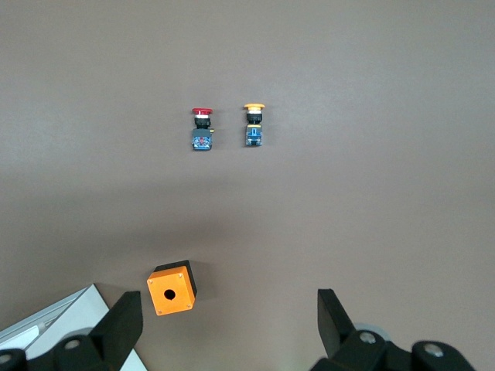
Query: sideways and vertical correction to aim the gripper at the red cap at 199,111?
Result: Left 7.6 cm, then up 15.2 cm
Query: how far ahead of the gripper tips is the red cap at 199,111 along its axis
Result: 40.8 cm
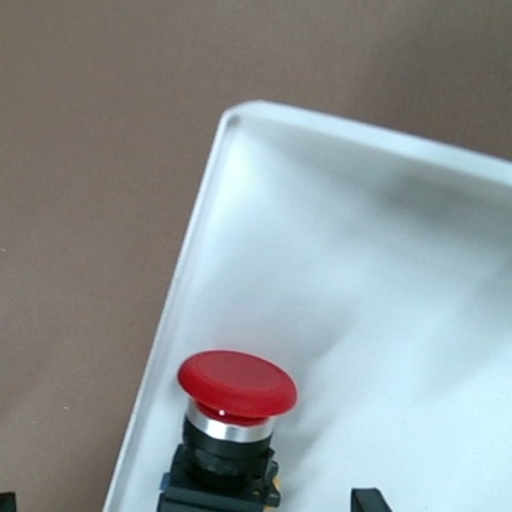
Query: sideways and vertical correction to aim the gripper at the red cap at 239,388?
Result: Right 1.7 cm, then up 2.9 cm
Query: how far ahead of the gripper tips is the red cap at 239,388 along its axis
Result: 1.7 cm
